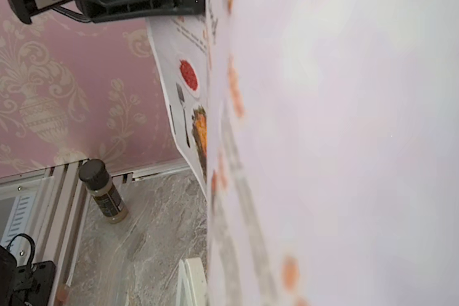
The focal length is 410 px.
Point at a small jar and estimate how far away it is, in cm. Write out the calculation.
Pixel: (95, 176)
Endpoints: (86, 160), (117, 222)
Size in pixels = √((117 − 86)² + (222 − 160)²) = 69 px
Physical size ≈ 11.2 cm
Depth = focal length × physical size / size in pixels = 410 × 11.2 / 69 = 66.6 cm
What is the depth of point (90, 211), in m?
0.714
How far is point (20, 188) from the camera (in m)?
0.809
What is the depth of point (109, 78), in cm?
70.0
